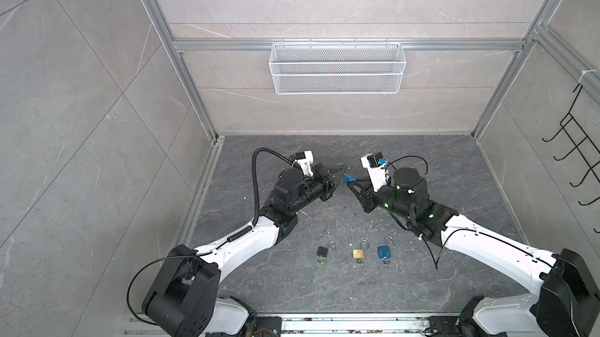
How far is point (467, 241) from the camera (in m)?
0.53
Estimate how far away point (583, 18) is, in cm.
75.7
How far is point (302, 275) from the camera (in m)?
0.85
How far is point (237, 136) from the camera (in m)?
1.23
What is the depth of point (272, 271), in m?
0.86
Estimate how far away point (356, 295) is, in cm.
81.2
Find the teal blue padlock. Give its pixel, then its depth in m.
(384, 251), 0.894 m
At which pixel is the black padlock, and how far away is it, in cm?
(322, 252), 88.6 cm
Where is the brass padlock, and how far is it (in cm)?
(359, 252), 89.2 cm
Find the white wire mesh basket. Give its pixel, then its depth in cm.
(292, 73), 95.6 cm
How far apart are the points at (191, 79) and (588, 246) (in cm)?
134.7
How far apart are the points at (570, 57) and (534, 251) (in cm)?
60.5
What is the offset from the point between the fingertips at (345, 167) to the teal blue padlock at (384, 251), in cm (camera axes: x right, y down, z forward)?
12.9, 27.4, 10.9
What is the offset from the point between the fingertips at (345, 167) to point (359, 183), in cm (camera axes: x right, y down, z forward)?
3.3, 3.8, -6.9
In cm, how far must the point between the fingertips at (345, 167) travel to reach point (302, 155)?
12.6
